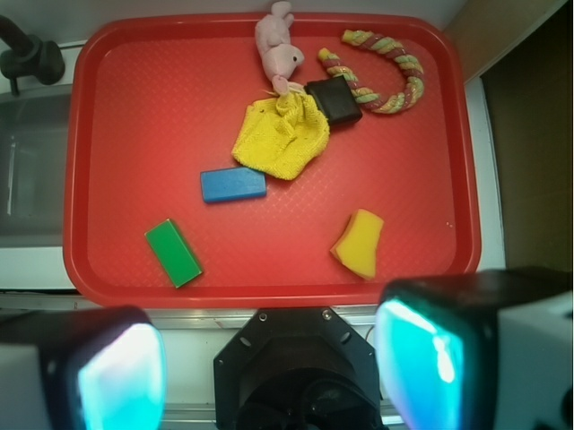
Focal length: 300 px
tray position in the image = (117, 107)
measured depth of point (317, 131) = 27 centimeters
